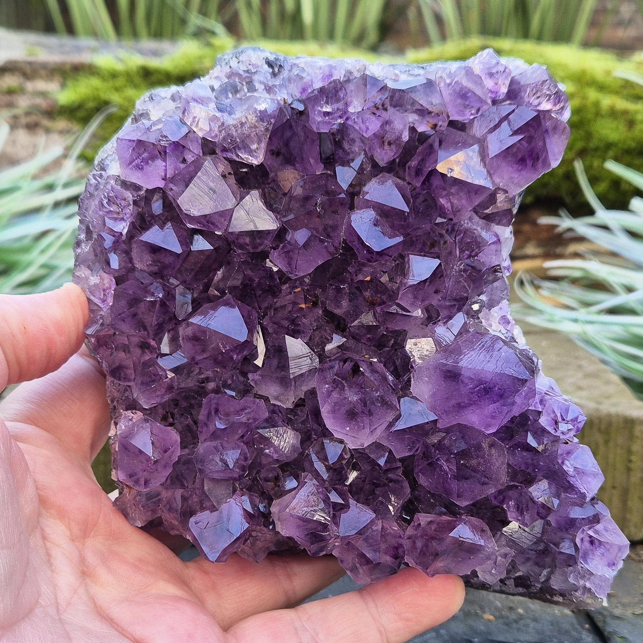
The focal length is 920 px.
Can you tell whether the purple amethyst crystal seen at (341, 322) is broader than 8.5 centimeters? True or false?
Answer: true
